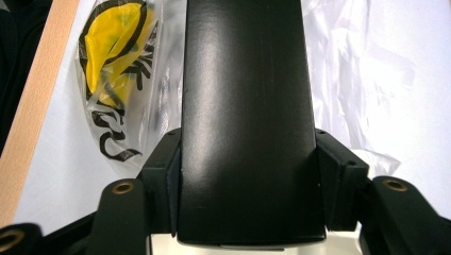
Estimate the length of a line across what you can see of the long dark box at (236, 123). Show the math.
True span ~ 4.9 cm
Opposite edges: (182, 123), (313, 123)
Span in the image = 313 - 182 = 131 px
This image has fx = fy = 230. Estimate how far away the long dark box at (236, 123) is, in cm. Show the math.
Distance = focal length * true span / span in the image = 230 * 4.9 / 131 = 8.6 cm
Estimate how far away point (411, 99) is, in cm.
30.0
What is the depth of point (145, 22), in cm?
21.2
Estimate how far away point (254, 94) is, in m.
0.089
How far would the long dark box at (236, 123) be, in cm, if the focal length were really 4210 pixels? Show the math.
Distance = focal length * true span / span in the image = 4210 * 4.9 / 131 = 157.5 cm
